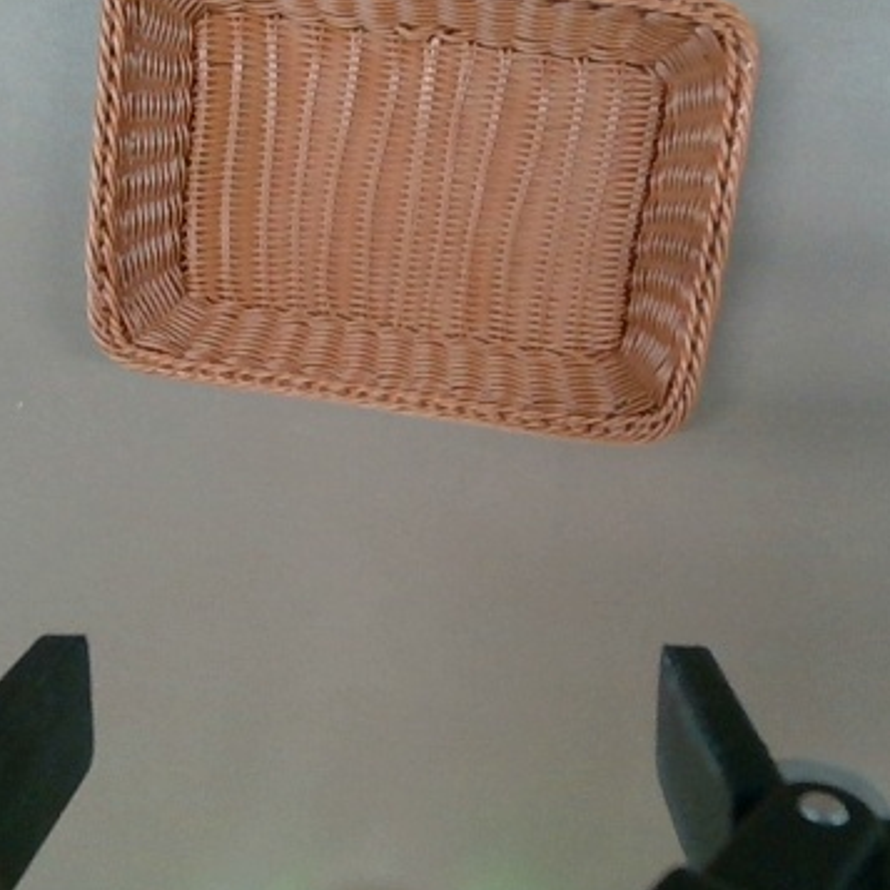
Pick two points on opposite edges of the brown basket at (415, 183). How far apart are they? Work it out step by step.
True size ~ 34.2 cm
Edge pixels: (96, 133), (730, 228)
Apparent size = sqrt((730 - 96)**2 + (228 - 133)**2) = 641 px
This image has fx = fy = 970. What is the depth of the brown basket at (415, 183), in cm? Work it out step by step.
Depth = focal length * true size / apparent size = 970 * 34.2 / 641 = 51.8 cm
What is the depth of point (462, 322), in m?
0.587
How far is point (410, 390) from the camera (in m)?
0.545
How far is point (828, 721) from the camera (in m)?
0.635
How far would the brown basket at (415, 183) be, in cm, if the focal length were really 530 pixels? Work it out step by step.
Depth = focal length * true size / apparent size = 530 * 34.2 / 641 = 28.3 cm
